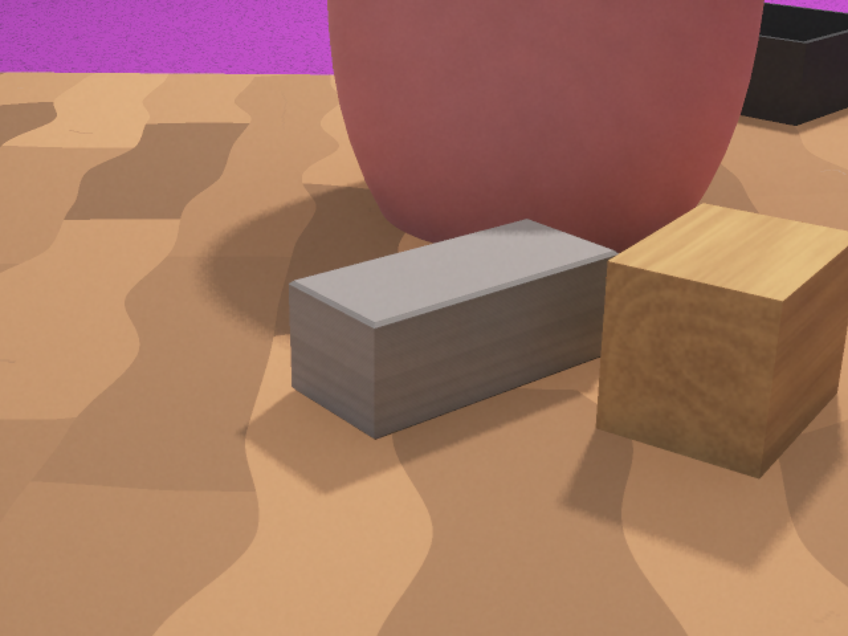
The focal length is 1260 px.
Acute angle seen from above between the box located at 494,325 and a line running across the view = 39°
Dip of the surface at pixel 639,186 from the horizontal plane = 73°
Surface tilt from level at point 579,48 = 88°
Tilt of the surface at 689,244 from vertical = 90°
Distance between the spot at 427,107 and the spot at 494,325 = 8.6 cm
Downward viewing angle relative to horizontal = 23°
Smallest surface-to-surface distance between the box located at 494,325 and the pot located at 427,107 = 3.0 cm
